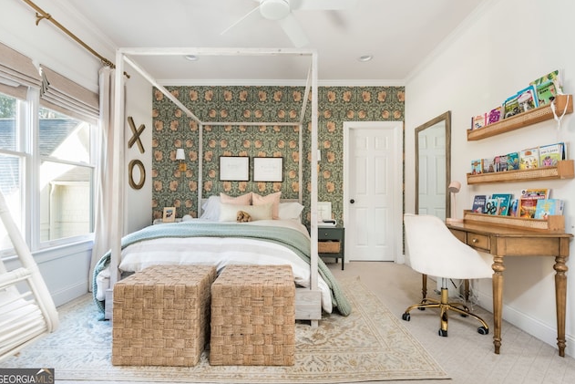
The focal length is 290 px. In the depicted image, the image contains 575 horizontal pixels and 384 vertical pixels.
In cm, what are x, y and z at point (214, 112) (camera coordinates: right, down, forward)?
(-107, -116, 430)

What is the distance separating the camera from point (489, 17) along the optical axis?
8.29 feet

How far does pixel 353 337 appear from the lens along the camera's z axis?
202 centimetres

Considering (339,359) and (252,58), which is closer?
(339,359)

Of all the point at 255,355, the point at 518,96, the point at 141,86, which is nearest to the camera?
the point at 255,355

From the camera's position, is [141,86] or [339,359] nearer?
[339,359]

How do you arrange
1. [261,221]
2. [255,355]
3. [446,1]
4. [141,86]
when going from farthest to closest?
1. [141,86]
2. [261,221]
3. [446,1]
4. [255,355]

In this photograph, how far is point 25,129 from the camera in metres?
2.39

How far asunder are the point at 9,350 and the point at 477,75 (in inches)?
139

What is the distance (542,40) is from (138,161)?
4.28 meters

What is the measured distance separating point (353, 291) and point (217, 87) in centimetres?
333

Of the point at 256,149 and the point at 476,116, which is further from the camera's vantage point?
the point at 256,149

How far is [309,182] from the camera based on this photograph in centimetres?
429

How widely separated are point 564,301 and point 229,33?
3.47 meters

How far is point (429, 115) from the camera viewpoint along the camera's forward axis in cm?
360

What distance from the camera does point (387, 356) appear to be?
5.86 feet

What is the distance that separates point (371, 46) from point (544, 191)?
224 centimetres

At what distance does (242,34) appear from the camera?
10.0 feet

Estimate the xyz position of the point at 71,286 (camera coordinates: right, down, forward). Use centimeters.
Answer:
(-202, 89, 274)

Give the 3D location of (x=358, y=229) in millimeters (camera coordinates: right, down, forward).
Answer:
(1059, 557, 4360)

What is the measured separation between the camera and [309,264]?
2.30 meters

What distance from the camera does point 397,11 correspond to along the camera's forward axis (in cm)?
267

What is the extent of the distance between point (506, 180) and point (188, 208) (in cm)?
376
